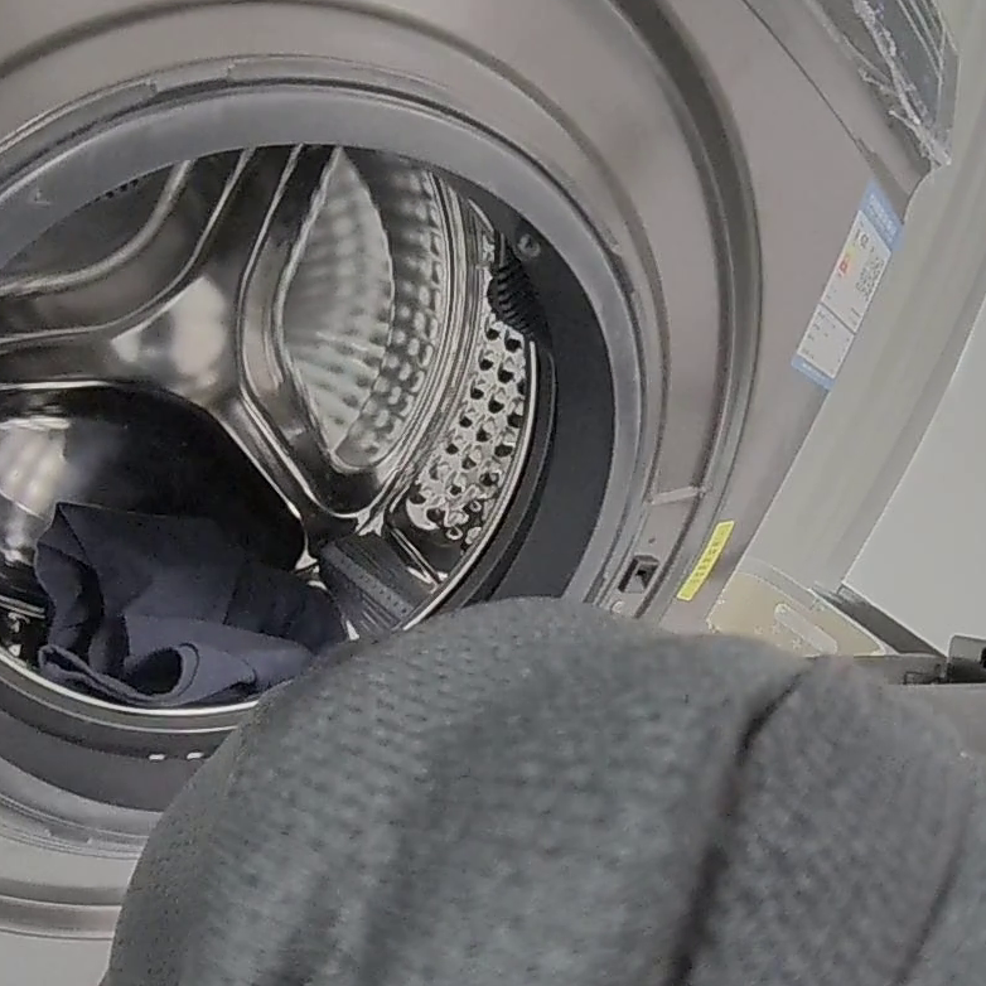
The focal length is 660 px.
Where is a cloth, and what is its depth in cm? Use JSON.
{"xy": [165, 617], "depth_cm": 40.0}
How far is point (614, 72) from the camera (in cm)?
19.2
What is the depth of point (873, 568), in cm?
214.3
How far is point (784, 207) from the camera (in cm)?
25.4
